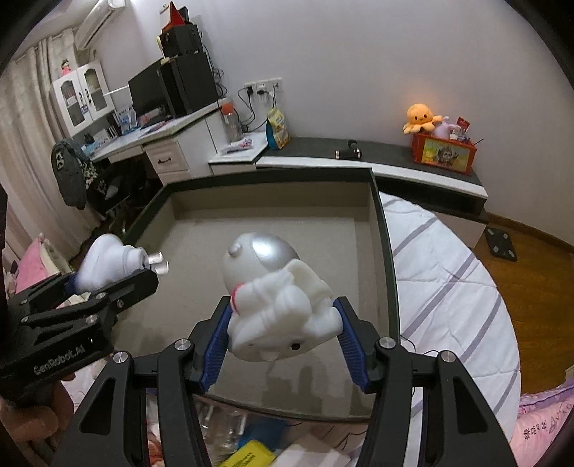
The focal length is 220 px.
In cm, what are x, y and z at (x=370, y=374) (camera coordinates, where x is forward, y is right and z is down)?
(6.2, 3.0, 4.4)

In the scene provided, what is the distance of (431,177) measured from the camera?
0.79 meters

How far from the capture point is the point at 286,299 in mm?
80

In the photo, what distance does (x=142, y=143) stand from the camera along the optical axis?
38.68 inches

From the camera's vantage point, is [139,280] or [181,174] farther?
[181,174]

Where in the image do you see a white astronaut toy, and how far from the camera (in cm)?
[276,298], 8.1 cm

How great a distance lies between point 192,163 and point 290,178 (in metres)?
1.01

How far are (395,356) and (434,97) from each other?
1.29 metres

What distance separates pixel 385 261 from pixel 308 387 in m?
0.11

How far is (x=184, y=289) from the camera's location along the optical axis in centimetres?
22.0

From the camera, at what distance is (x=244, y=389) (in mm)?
144

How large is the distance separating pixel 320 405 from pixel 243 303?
0.11m

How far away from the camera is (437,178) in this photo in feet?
2.57

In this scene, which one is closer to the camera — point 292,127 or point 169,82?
point 169,82

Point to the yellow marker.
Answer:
(251, 456)

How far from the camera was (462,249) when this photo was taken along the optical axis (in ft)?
0.62

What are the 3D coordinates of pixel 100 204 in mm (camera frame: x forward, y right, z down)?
(1347, -1500, -347)

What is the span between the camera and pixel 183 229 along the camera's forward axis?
292 mm

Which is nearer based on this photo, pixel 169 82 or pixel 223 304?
pixel 223 304
